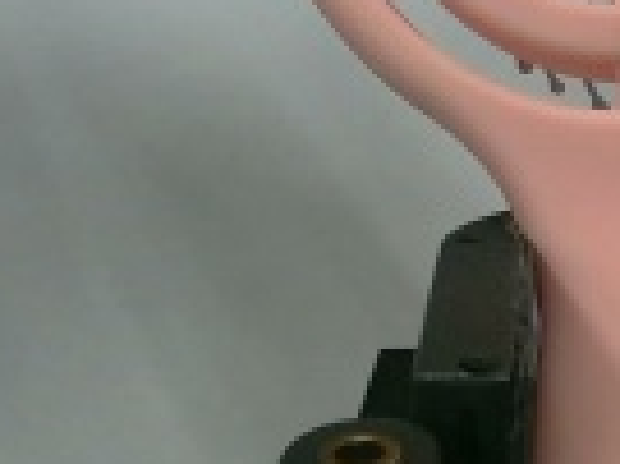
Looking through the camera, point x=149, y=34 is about 29.6 cm away.
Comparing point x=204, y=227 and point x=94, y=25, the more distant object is point x=94, y=25.
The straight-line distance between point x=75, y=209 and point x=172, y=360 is 5.3 cm.
